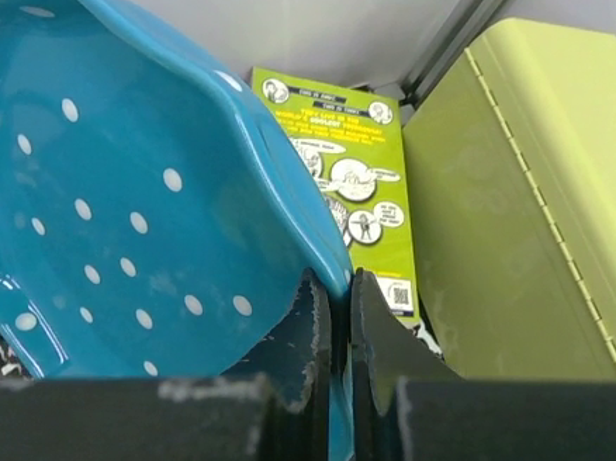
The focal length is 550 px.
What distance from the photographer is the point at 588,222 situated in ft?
1.02

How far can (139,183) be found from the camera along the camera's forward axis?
17.6cm

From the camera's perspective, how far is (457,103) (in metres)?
0.39

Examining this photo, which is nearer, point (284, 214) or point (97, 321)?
point (284, 214)

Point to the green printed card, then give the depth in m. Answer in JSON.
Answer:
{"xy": [341, 170], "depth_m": 0.425}

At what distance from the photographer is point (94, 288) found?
20.9cm

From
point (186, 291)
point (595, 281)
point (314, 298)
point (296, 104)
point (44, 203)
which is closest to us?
point (314, 298)

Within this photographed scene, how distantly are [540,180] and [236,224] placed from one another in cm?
24.2

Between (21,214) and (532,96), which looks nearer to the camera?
(21,214)

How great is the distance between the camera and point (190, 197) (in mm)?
167

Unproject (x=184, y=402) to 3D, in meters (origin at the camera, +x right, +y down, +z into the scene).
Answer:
(-0.007, 0.011, 0.035)

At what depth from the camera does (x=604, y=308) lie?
305 mm

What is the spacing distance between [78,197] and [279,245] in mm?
85

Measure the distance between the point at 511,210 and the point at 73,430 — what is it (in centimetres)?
35.9

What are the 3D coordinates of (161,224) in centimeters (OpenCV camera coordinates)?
(-4.6, -0.2, 17.8)

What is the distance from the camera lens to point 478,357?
422 mm

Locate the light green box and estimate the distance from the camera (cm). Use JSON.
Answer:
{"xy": [568, 222], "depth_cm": 31.9}

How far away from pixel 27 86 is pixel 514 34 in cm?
29.2

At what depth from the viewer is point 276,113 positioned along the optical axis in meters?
0.43
